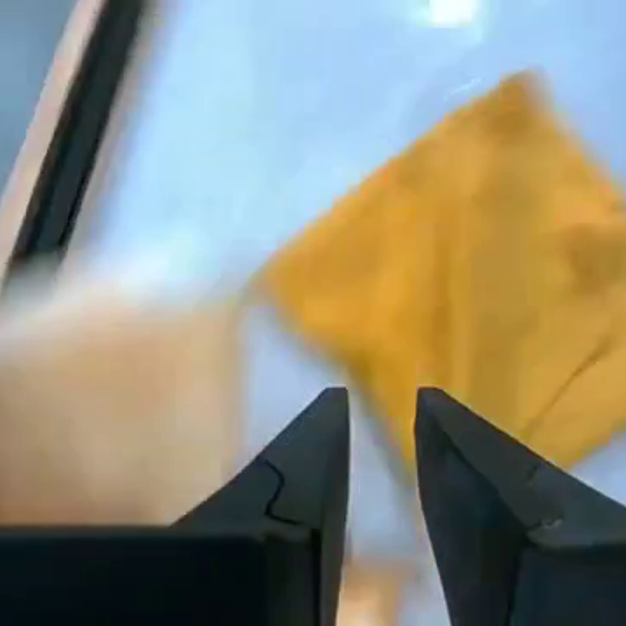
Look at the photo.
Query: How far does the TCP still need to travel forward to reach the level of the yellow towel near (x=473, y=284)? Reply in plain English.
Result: Around 8.0 inches to go.
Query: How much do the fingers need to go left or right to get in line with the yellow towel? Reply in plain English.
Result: 2.6 inches to the right.
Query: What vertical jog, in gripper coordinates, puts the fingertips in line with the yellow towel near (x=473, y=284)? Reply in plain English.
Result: The gripper should go 1.3 inches down.
